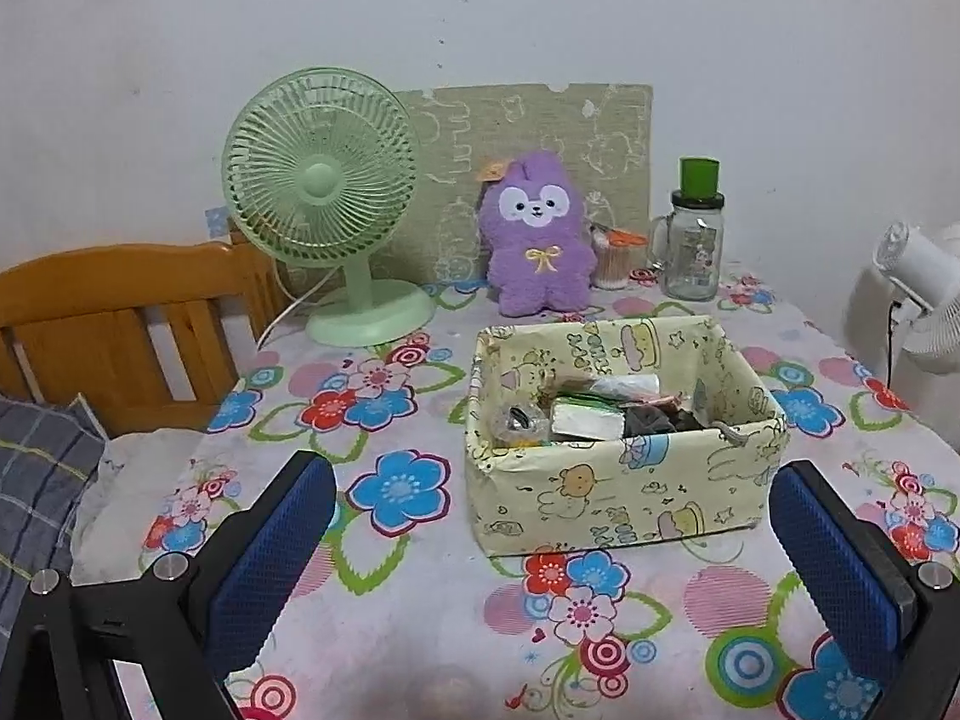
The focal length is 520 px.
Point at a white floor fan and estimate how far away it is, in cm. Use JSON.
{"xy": [945, 291], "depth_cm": 70.3}
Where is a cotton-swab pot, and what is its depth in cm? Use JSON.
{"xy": [617, 260], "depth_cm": 71.9}
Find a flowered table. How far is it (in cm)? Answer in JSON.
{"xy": [595, 631], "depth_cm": 26.8}
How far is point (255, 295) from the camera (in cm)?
69.2
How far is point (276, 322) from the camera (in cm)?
65.4
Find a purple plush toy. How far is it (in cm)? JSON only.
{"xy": [542, 233], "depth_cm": 65.1}
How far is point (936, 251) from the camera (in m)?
0.70
